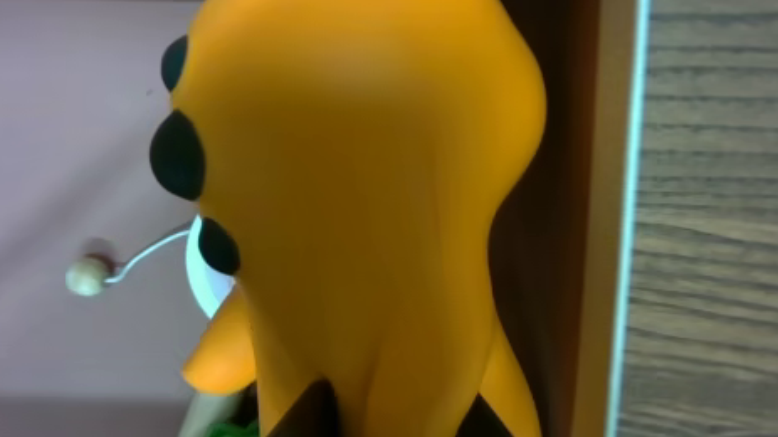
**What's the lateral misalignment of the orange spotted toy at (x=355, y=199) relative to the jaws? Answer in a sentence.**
Measured left/right from the fingertips, the orange spotted toy at (x=355, y=199) sits 0.4 centimeters to the left.

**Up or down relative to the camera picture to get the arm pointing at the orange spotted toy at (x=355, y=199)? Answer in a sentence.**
In the camera picture, the vertical way to aim at the orange spotted toy at (x=355, y=199) is up.

